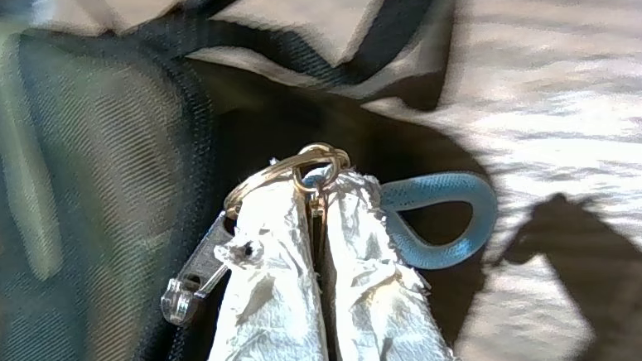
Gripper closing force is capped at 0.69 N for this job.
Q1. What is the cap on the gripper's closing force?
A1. The closing force is capped at 0.69 N.

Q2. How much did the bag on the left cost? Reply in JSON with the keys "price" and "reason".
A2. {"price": null, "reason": "The photo can't show what the bag cost."}

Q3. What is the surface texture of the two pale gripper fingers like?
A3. Wrinkled and crumpled

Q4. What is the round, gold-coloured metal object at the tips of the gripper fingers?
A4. It is a metal ring, like a key ring.

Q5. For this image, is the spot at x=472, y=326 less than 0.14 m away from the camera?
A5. no

